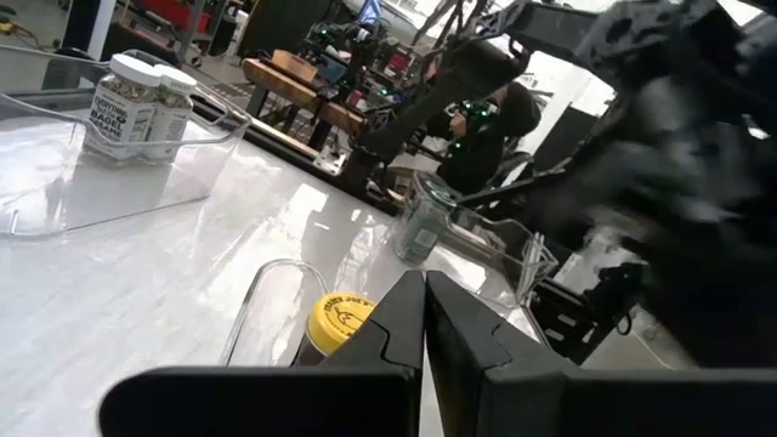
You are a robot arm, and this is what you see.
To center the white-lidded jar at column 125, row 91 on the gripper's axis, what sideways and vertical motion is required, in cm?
28.5 cm to the left, then 4.5 cm up.
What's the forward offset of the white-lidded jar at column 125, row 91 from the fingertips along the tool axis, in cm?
About 32.4 cm.
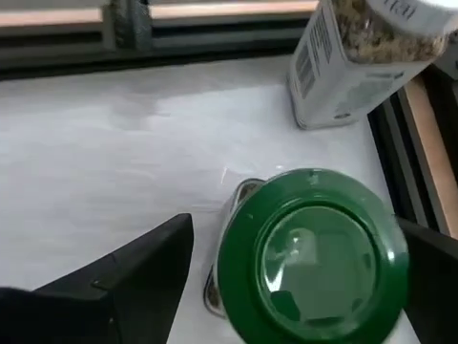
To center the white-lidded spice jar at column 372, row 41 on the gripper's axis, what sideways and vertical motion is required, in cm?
3.2 cm to the right, then 6.1 cm up.
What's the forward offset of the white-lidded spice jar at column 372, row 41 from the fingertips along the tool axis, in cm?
About 2.8 cm.
